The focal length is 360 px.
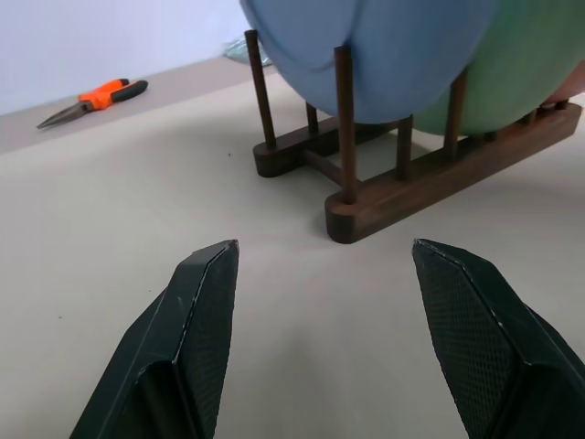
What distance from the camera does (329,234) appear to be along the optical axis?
20.0 centimetres

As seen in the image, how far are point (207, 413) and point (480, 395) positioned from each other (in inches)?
2.08

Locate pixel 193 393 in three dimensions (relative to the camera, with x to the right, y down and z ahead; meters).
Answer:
(-0.017, 0.031, 0.063)

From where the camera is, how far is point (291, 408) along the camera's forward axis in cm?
11.0

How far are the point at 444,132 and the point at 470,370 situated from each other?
6.81 inches

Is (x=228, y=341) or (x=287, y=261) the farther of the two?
(x=287, y=261)

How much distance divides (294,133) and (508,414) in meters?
0.24

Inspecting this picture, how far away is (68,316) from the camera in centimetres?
16.6

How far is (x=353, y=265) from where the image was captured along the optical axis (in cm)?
17.8

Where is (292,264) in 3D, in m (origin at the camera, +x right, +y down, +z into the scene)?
(0.000, 0.022, 0.183)

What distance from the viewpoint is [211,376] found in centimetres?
7.3

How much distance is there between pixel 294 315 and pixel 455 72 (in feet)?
0.40

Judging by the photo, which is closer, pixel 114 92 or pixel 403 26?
pixel 403 26

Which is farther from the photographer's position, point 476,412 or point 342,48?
point 342,48

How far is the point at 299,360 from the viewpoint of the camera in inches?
5.02

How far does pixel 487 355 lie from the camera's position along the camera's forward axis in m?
0.07

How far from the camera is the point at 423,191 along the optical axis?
0.674 ft

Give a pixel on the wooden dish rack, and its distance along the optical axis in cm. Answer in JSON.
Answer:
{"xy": [430, 173], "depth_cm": 20.9}
